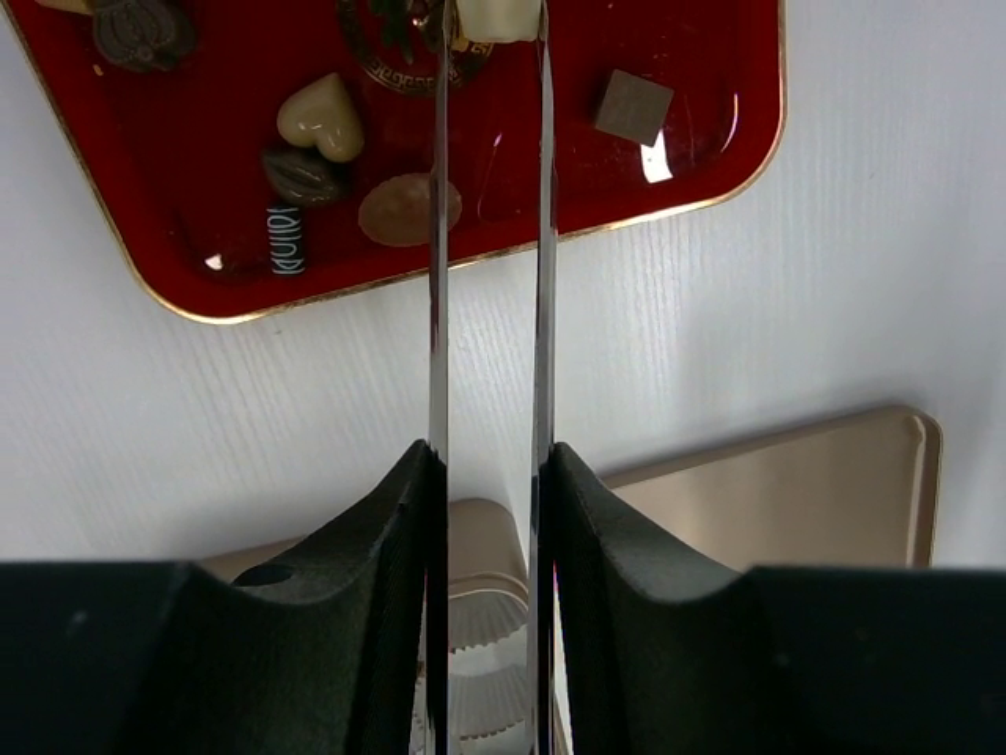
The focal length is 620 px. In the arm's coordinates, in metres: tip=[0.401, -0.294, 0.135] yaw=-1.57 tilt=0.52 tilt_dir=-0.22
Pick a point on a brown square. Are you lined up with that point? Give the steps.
Brown square: pixel (634, 109)
Where the gripper would land: (457, 323)
Offset right in the image ≈ 0.062 m
Offset up in the image ≈ 0.082 m
Image right, in the arm's axes = (cos(yaw), sin(yaw)) = (cos(-1.57), sin(-1.57)) = (0.001, -1.000)
Image up, in the arm's axes = (-sin(yaw), cos(yaw)) = (1.000, 0.001)
Move = offset right × image right + offset up × image up = 0.062 × (0.001, -1.000) + 0.082 × (1.000, 0.001) = (0.082, -0.062) m
New position = tip + move = (0.401, -0.294) + (0.082, -0.062) = (0.483, -0.356) m
Distance to move = √(0.082² + (-0.062)²) = 0.103 m
Lined up (within 0.02 m)? 0.103 ≥ 0.02, so no
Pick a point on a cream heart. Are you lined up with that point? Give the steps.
Cream heart: pixel (319, 117)
Where the gripper would land: (457, 323)
Offset right in the image ≈ -0.046 m
Offset up in the image ≈ 0.079 m
Image right, in the arm's axes = (cos(yaw), sin(yaw)) = (cos(-1.57), sin(-1.57)) = (0.001, -1.000)
Image up, in the arm's axes = (-sin(yaw), cos(yaw)) = (1.000, 0.001)
Move = offset right × image right + offset up × image up = -0.046 × (0.001, -1.000) + 0.079 × (1.000, 0.001) = (0.079, 0.046) m
New position = tip + move = (0.401, -0.294) + (0.079, 0.046) = (0.480, -0.248) m
Distance to move = √(0.079² + 0.046²) = 0.091 m
Lined up (within 0.02 m)? 0.091 ≥ 0.02, so no
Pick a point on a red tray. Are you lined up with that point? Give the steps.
Red tray: pixel (183, 192)
Where the gripper would land: (457, 323)
Offset right in the image ≈ -0.100 m
Offset up in the image ≈ 0.054 m
Image right, in the arm's axes = (cos(yaw), sin(yaw)) = (cos(-1.57), sin(-1.57)) = (0.001, -1.000)
Image up, in the arm's axes = (-sin(yaw), cos(yaw)) = (1.000, 0.001)
Move = offset right × image right + offset up × image up = -0.100 × (0.001, -1.000) + 0.054 × (1.000, 0.001) = (0.054, 0.100) m
New position = tip + move = (0.401, -0.294) + (0.054, 0.100) = (0.455, -0.194) m
Distance to move = √(0.054² + 0.100²) = 0.114 m
Lined up (within 0.02 m)? 0.114 ≥ 0.02, so no
